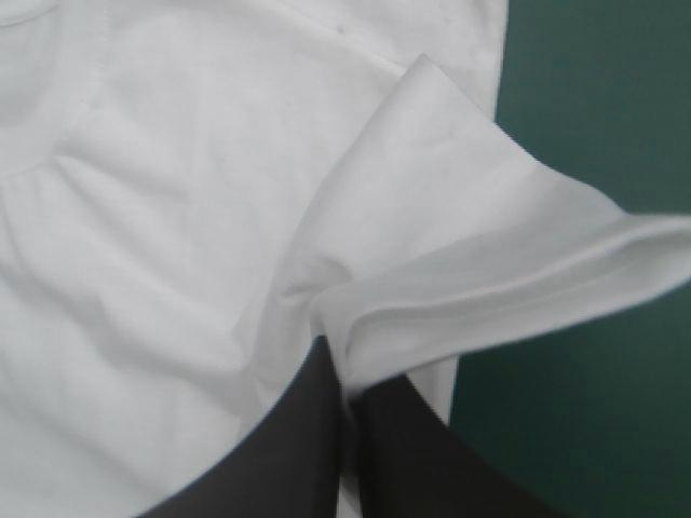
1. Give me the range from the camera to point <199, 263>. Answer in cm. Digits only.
25.4
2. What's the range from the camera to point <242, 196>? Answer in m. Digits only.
0.244
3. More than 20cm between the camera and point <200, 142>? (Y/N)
Y
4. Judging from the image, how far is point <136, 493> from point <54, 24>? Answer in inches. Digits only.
9.4
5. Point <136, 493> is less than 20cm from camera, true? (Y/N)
N
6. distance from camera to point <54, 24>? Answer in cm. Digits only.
26.1
